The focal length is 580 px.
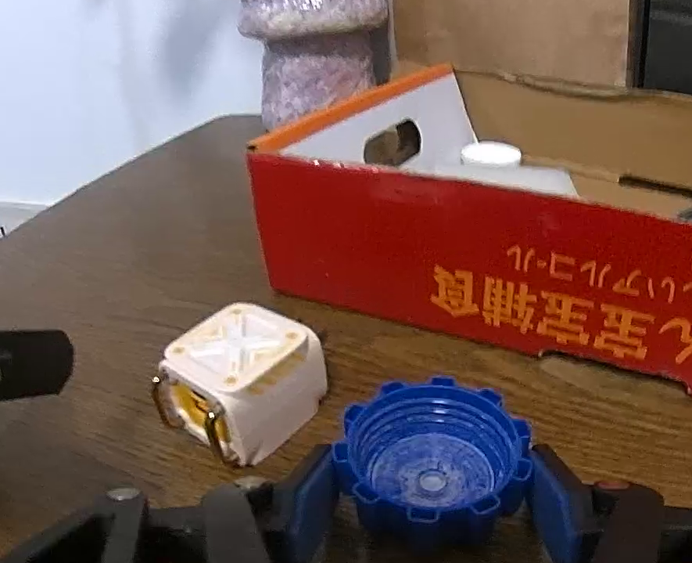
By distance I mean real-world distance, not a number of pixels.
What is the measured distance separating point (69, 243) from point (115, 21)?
458mm

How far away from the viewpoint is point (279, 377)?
7.19 inches

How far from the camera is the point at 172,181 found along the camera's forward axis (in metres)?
0.452

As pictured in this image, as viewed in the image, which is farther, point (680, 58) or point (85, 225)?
point (85, 225)

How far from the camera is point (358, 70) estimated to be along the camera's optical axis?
494mm

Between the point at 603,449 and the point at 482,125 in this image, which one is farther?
the point at 482,125

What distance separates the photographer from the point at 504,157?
1.245 feet

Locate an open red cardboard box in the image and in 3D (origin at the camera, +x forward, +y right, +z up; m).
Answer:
(588, 303), at (0.192, 0.085, -0.007)

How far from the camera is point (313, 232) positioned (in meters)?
0.246

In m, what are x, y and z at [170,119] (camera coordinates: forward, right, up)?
(0.714, -0.231, 0.210)

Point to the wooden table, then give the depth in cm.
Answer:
(80, 256), 34.8 cm

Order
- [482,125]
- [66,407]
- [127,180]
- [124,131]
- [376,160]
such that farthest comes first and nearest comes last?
[124,131]
[127,180]
[482,125]
[376,160]
[66,407]

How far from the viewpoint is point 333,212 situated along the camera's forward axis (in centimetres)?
23.4

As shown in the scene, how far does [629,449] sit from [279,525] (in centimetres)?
13.1

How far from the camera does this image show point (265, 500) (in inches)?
4.13

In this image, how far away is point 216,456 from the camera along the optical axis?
0.621 ft

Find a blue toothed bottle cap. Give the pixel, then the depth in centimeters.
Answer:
[432,471], 14.2 centimeters

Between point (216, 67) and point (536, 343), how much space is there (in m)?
0.566

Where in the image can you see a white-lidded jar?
(490, 156)

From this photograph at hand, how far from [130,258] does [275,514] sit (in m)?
0.269

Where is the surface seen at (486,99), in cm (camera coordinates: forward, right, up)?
(40.5, 10.0, 13.5)
